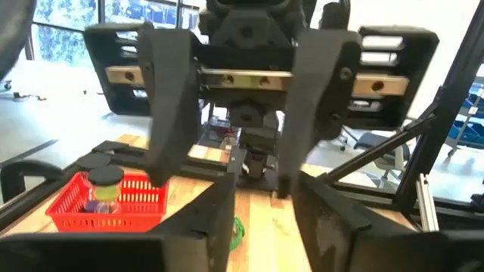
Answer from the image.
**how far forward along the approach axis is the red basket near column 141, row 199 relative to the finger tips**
28.6 centimetres

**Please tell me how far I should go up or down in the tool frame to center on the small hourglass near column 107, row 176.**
Down: 11.3 centimetres

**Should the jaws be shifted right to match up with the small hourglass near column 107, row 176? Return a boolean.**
False

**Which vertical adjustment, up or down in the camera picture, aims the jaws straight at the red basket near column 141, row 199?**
Down

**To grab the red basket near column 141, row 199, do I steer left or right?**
Left

